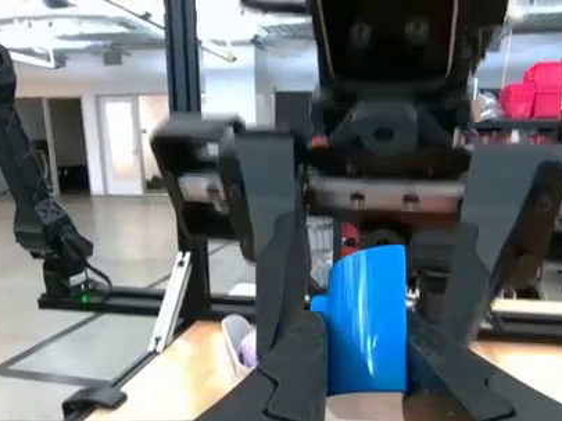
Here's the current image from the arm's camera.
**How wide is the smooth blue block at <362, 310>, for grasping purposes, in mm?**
17 mm

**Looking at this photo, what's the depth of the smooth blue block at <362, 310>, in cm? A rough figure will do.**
10 cm

